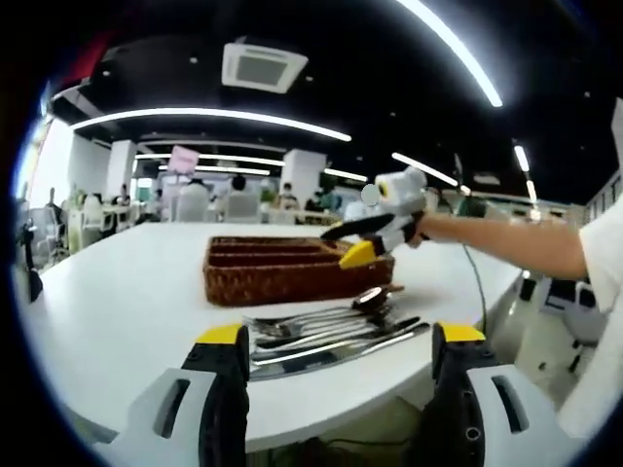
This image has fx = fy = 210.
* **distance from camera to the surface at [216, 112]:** 2.7 m
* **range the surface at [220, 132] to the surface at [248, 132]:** 0.7 m
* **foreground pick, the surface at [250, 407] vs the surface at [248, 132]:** the surface at [250, 407]
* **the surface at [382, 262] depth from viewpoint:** 0.4 m
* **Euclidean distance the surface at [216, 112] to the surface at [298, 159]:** 2.0 m
